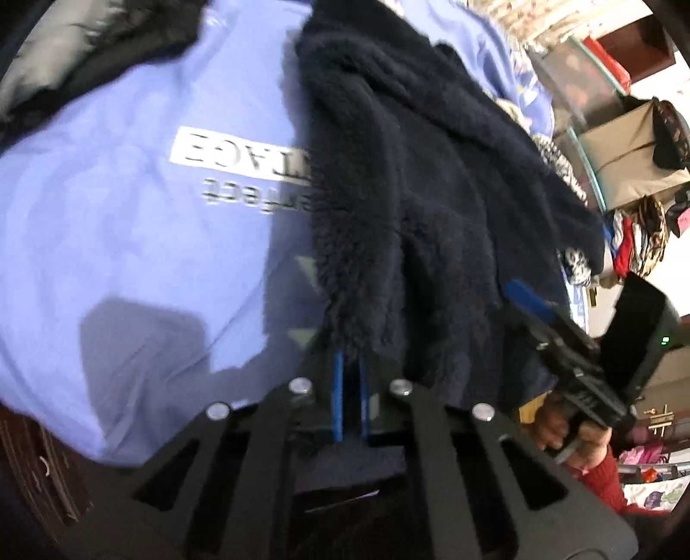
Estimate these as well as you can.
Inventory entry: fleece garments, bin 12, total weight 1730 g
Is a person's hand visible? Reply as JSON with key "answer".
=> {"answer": "yes"}
how far between the point at (226, 325) and the large dark navy fleece garment near (414, 181)
=> About 18.9 cm.
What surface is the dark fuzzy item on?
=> It is lying on a light blue-purple fabric with printed lettering.
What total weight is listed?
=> The listed total weight is 1730 g.
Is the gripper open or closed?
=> Nearly closed
